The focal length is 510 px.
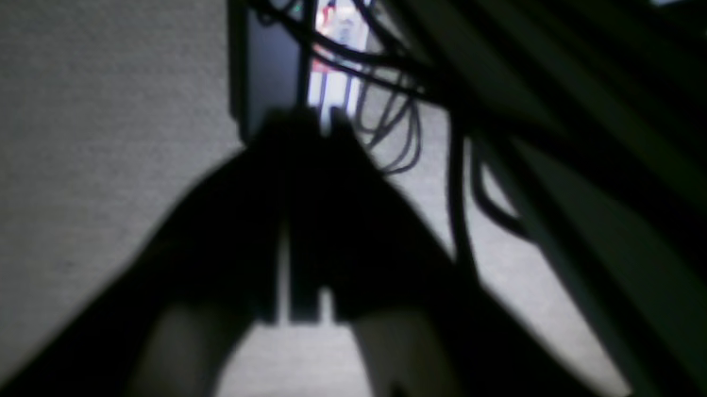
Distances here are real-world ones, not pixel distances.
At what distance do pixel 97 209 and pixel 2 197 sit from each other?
13.3 cm

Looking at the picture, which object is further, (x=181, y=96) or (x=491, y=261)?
(x=491, y=261)

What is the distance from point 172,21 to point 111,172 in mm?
252

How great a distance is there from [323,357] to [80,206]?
1.789 ft

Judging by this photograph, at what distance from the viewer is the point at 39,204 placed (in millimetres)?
723

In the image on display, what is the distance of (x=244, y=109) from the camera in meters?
0.642

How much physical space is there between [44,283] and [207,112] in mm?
455

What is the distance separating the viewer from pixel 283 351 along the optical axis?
1000 mm

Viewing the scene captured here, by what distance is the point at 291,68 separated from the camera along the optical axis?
0.592 metres

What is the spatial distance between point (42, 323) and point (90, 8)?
2.077ft

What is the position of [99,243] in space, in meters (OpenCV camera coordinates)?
(-0.411, 0.073, 0.797)

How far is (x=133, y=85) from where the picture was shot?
0.628 meters

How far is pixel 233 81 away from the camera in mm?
632

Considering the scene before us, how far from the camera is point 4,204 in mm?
712

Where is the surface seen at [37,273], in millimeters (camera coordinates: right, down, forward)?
(-531, 127, 818)

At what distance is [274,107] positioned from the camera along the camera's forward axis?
0.630 m

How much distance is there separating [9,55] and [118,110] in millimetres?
139

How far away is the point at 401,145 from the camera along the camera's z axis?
2.540 feet

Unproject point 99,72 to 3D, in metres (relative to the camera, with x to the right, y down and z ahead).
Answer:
(-0.318, -0.158, 0.610)
